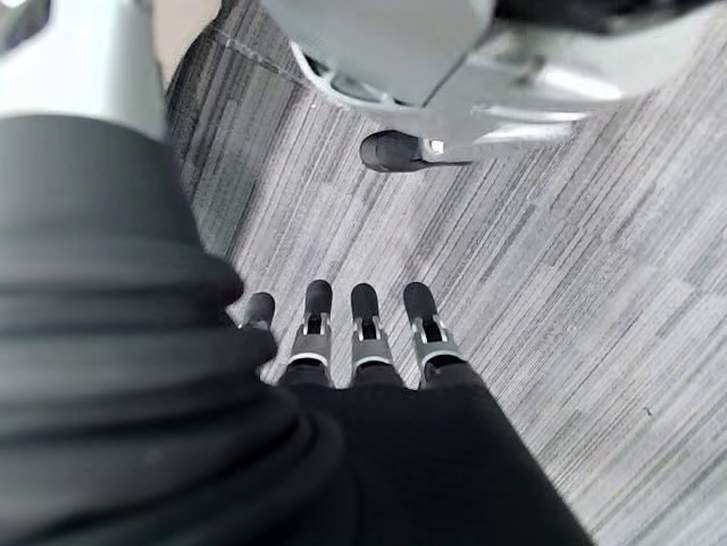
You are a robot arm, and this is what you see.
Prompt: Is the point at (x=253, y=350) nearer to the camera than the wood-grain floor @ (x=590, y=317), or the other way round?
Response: the point at (x=253, y=350)

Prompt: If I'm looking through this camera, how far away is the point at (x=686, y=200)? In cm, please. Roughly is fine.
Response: approx. 47 centimetres

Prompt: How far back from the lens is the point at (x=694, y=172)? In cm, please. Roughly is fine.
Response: approx. 46 centimetres

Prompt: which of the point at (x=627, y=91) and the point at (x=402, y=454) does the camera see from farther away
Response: the point at (x=627, y=91)

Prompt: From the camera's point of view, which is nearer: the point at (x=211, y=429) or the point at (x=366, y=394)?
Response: the point at (x=211, y=429)

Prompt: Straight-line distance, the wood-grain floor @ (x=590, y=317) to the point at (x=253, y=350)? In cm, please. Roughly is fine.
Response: approx. 59 centimetres

